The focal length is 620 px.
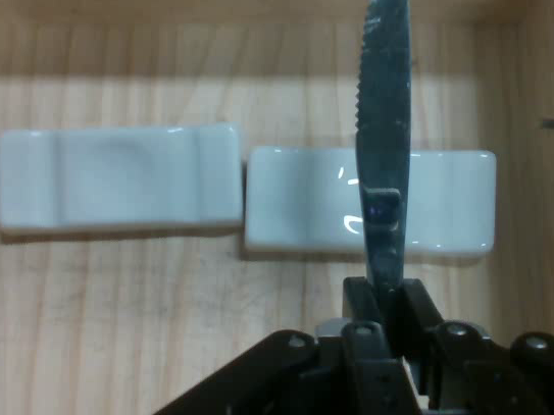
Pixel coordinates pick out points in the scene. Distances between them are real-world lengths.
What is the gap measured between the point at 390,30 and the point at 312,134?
0.385 feet

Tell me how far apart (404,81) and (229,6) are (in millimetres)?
135

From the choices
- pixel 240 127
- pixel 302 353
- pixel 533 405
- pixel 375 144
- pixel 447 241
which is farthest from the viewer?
pixel 240 127

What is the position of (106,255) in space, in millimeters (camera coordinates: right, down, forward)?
(-74, 21, 269)

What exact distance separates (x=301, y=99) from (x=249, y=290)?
0.090m

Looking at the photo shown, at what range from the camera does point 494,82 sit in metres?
0.280

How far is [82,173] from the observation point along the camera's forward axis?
0.258m

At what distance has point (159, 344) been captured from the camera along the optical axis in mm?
261

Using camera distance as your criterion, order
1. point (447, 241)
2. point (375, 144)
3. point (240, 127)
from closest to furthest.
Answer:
point (375, 144) → point (447, 241) → point (240, 127)

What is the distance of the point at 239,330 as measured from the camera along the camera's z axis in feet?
0.857

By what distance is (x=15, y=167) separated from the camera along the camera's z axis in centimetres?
25.8

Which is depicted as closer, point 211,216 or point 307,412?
point 307,412

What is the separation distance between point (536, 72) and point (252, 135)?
12.5 cm

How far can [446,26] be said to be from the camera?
11.28 inches

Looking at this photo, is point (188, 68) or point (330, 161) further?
point (188, 68)

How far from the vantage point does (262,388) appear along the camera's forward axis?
0.386ft

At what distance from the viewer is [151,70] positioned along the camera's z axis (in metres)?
0.285

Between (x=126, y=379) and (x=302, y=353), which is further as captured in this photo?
(x=126, y=379)

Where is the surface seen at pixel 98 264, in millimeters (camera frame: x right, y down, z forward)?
(-77, 25, 268)

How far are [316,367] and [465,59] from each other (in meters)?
0.199

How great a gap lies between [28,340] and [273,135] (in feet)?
0.449

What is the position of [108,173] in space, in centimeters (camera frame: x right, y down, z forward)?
(-7.0, -1.4, 25.8)

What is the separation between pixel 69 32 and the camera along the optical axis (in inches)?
11.40
